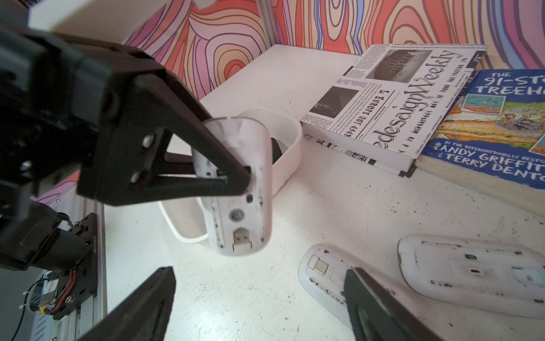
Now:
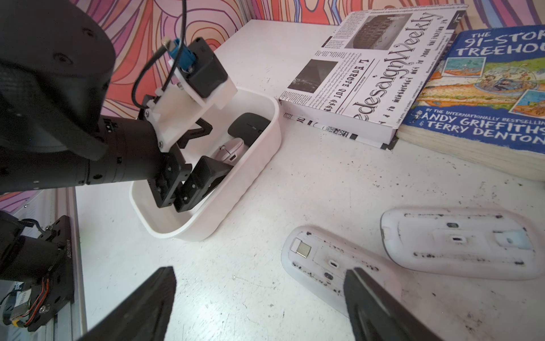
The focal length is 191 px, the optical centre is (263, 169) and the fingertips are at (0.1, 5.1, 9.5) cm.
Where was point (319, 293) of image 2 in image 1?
[334, 311]
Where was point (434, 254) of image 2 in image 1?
[451, 284]
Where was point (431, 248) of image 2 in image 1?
[448, 278]
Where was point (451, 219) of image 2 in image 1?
[469, 251]
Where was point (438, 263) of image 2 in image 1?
[455, 293]
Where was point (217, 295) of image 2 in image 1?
[233, 303]
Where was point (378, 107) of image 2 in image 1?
[398, 137]
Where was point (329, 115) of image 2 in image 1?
[349, 140]
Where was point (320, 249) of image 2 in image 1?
[337, 268]
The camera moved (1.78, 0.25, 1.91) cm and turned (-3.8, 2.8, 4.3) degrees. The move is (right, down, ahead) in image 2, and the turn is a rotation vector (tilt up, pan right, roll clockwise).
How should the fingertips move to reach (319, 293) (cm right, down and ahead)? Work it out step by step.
Match in image 1: (334, 311)
Lens distortion: small
Corrected for the turn = (334, 311) rotated by (3.8, -2.8, -4.3) degrees = (330, 285)
Parallax in x = 330 - 319 = 11 px
Pixels from centre = 330 - 263 = 67 px
Depth = (focal length * move right - pixels from centre * move ahead) / parallax = (191 * 1.78 - 67 * 1.91) / 11 = (339.98 - 127.97) / 11 = 212.01 / 11 = 19.3 cm
Right of the camera ~ 5.7 cm
Down from the camera ~ 11.6 cm
From the fingertips = (right, down, depth) - fingertips = (5.7, 11.6, 19.3) - (0.1, 5.1, 9.5) = (5.6, 6.5, 9.8) cm
Between the fingers? no
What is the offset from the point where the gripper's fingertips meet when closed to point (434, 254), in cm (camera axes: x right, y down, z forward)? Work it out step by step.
Match in image 1: (451, 284)
Lens distortion: small
Corrected for the turn = (451, 284) rotated by (3.8, -2.8, -4.3) degrees = (435, 250)
Parallax in y = 250 - 254 = -4 px, too small to triangulate
Depth ~ 17.1 cm
Right of the camera ~ 15.3 cm
Down from the camera ~ 7.1 cm
From the fingertips = (right, down, depth) - fingertips = (15.3, 7.1, 17.1) - (0.1, 5.1, 9.5) = (15.2, 2.0, 7.6) cm
Between the fingers? no
